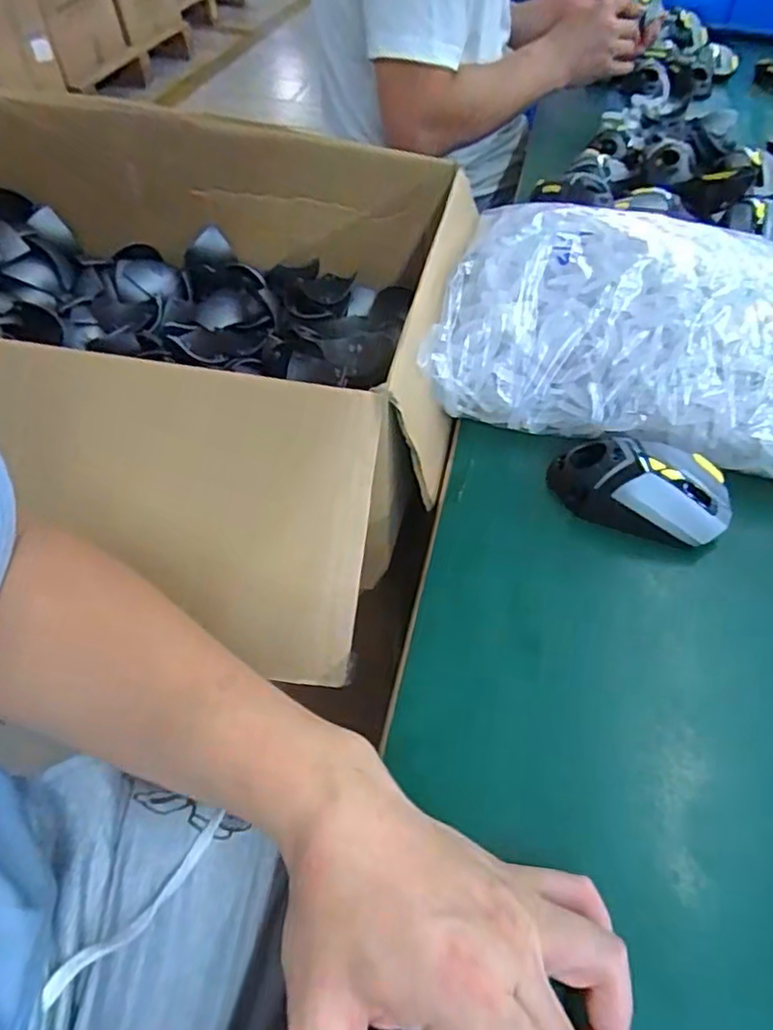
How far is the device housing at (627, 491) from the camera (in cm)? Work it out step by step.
Endpoints: (549, 465), (731, 510)
Real span ≈ 12.6 cm
Span in the image = √((731 - 549)² + (510 - 465)²) = 187 px
Focal length ≈ 630 px
Distance = focal length × real span / span in the image = 630 × 12.6 / 187 = 42.4 cm
